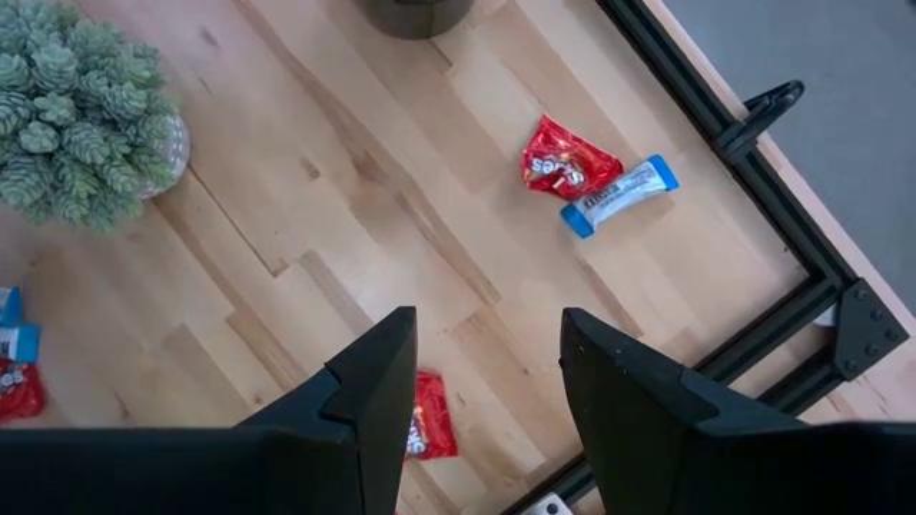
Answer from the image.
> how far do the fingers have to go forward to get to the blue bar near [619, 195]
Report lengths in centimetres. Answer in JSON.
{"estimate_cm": 26.7}
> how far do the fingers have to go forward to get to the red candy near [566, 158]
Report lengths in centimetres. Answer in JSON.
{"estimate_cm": 28.6}
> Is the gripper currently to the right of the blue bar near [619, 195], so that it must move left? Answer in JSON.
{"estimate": false}
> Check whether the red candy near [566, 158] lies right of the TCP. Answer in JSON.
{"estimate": true}
